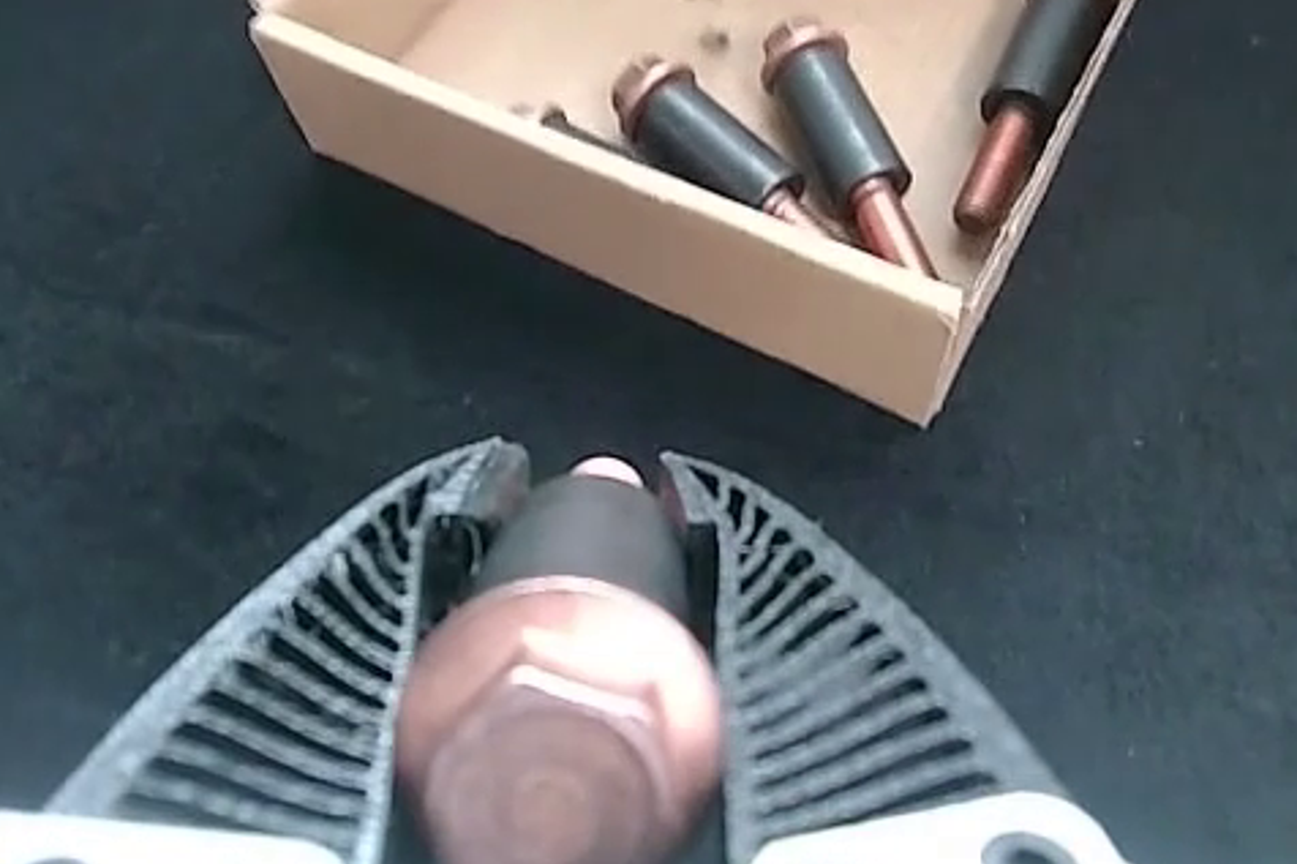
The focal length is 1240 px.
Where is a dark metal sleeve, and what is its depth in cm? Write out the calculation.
Pixel: (816, 85)
Opposite edges: (808, 144), (873, 109)
Apparent size = √((873 − 808)² + (144 − 109)²) = 74 px
Actual size ≈ 1.6 cm
Distance from the camera = focal length × actual size / apparent size = 1240 × 1.6 / 74 = 26.8 cm
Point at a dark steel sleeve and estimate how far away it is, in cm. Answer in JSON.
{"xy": [1064, 17], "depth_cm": 28.1}
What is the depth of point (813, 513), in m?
0.241
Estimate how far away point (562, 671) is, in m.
0.082
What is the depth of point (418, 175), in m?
0.276
